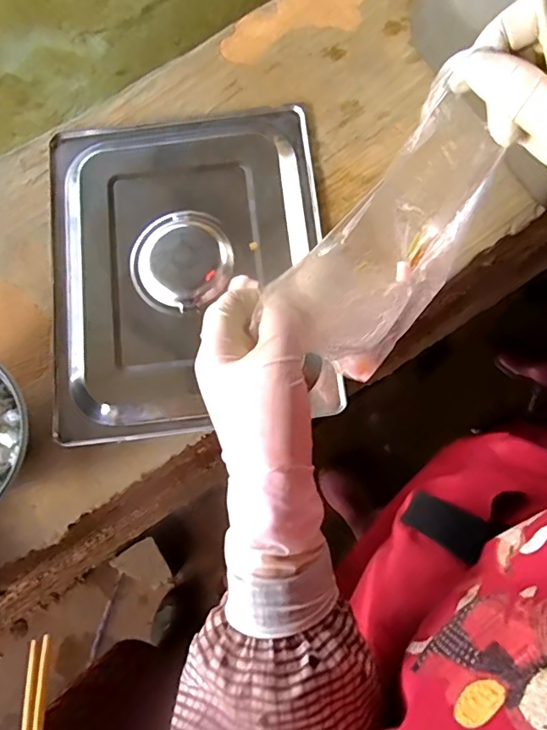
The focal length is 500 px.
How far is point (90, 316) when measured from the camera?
47.7 centimetres

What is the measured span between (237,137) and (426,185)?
238mm

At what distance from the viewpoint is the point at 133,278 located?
0.48m

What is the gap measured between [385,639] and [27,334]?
411mm

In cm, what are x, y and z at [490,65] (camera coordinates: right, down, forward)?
(10.4, -14.3, 23.9)

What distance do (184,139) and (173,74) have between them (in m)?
0.10

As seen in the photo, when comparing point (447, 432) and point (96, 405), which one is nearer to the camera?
point (96, 405)

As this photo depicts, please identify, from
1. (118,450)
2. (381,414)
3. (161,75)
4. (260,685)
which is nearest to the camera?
(260,685)

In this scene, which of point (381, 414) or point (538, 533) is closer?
point (538, 533)

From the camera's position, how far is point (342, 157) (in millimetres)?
512

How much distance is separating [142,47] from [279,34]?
886mm

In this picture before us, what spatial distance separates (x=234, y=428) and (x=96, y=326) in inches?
10.33

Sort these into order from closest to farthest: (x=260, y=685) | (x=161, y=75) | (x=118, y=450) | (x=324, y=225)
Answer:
(x=260, y=685) < (x=118, y=450) < (x=324, y=225) < (x=161, y=75)

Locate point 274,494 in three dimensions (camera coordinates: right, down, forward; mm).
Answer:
(1, 66, 255)

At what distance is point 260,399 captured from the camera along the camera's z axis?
0.848 feet

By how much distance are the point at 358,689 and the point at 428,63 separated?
567mm

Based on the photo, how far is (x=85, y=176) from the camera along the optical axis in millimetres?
501

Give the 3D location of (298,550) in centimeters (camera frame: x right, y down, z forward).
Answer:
(1.3, 9.6, 26.0)

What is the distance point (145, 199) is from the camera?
49.4 cm

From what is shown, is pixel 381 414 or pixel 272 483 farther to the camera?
pixel 381 414

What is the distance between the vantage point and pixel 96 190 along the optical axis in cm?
49.6

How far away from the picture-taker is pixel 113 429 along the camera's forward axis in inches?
17.88

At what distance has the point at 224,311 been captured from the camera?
29.1cm
